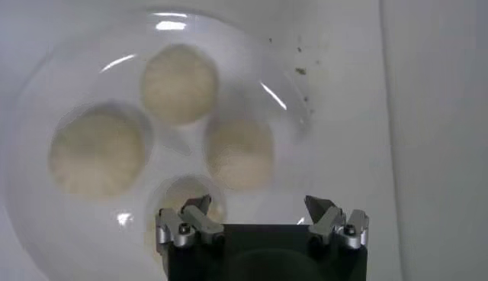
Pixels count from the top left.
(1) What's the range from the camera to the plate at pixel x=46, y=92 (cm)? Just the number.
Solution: 23.2
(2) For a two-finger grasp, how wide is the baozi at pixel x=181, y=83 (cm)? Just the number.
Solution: 8.2
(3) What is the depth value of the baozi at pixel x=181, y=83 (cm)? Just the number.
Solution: 27.7
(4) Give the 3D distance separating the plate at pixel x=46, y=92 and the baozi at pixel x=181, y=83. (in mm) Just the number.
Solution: 125
